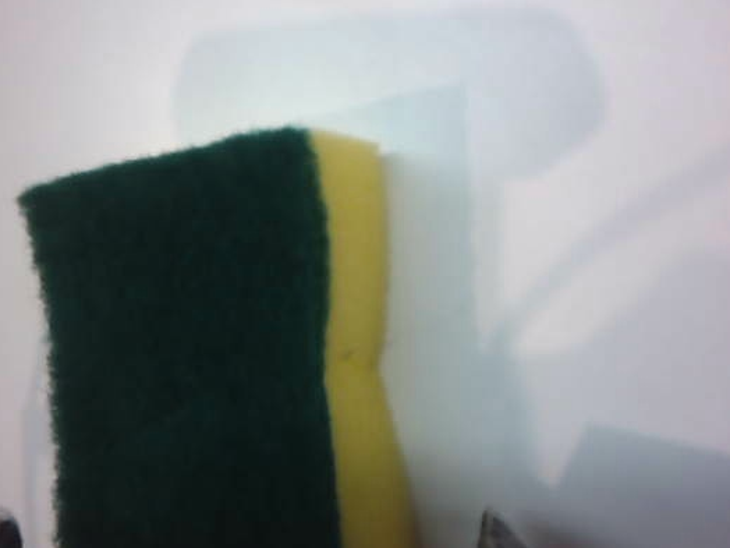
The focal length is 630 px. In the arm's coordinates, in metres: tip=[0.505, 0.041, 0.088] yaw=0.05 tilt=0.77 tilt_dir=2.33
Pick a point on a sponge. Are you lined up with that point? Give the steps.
Sponge: pixel (230, 477)
Spot straight below the gripper: (306, 494)
Gap right in the picture ≈ -0.015 m
Gap up in the picture ≈ 0.000 m
Picture right, in the arm's axes = (cos(yaw), sin(yaw)) = (cos(0.05), sin(0.05)) = (0.999, 0.050)
Picture up, in the arm's axes = (-sin(yaw), cos(yaw)) = (-0.050, 0.999)
Move = gap right × picture right + gap up × picture up = -0.015 × (0.999, 0.050) + 0.000 × (-0.050, 0.999) = (-0.015, -0.001) m
Goal = tip + move = (0.505, 0.041) + (-0.015, -0.001) = (0.490, 0.040) m
Distance to move = √((-0.015)² + (-0.001)²) = 0.015 m
Lined up (within 0.02 m)? 0.015 < 0.02, so yes
